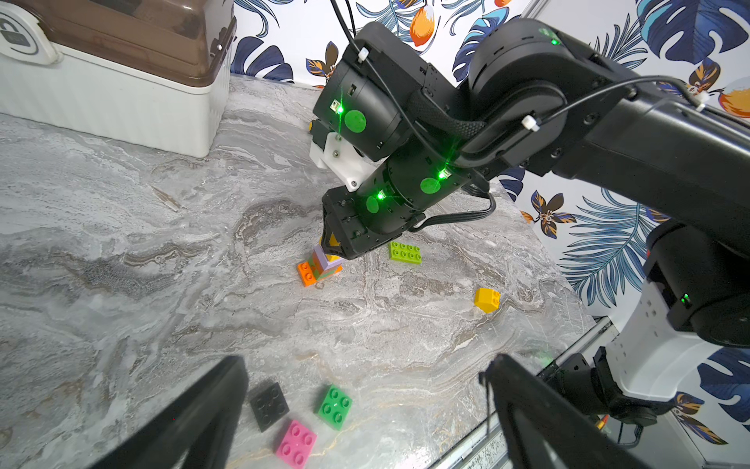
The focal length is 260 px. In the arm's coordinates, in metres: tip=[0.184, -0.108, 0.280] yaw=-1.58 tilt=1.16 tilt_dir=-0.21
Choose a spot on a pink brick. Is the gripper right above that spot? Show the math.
Pink brick: at (298, 443)
Where the gripper would land: (271, 412)
Gap right in the picture: about 0.033 m
Gap up in the picture: about -0.025 m
Picture right, in the arm's axes = (cos(yaw), sin(yaw)) = (cos(-1.58), sin(-1.58)) = (-0.009, -1.000)
Picture up, in the arm's axes = (-sin(yaw), cos(yaw)) = (1.000, -0.009)
Move = gap right * picture right + gap up * picture up = 0.033 * (-0.009, -1.000) + (-0.025) * (1.000, -0.009) = (-0.025, -0.033) m
New position = tip + move = (0.184, -0.108) + (-0.025, -0.033) = (0.159, -0.141) m
Distance to move = sqrt((-0.025)^2 + (-0.033)^2) = 0.041 m
Lined up (within 0.02 m)? 0.041 >= 0.02, so no
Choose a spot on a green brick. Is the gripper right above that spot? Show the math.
Green brick: at (337, 403)
Where the gripper would land: (271, 412)
Gap right in the picture: about 0.074 m
Gap up in the picture: about 0.010 m
Picture right, in the arm's axes = (cos(yaw), sin(yaw)) = (cos(-1.58), sin(-1.58)) = (-0.009, -1.000)
Picture up, in the arm's axes = (-sin(yaw), cos(yaw)) = (1.000, -0.009)
Move = gap right * picture right + gap up * picture up = 0.074 * (-0.009, -1.000) + 0.010 * (1.000, -0.009) = (0.009, -0.074) m
New position = tip + move = (0.184, -0.108) + (0.009, -0.074) = (0.193, -0.182) m
Distance to move = sqrt(0.009^2 + (-0.074)^2) = 0.075 m
Lined up (within 0.02 m)? 0.075 >= 0.02, so no
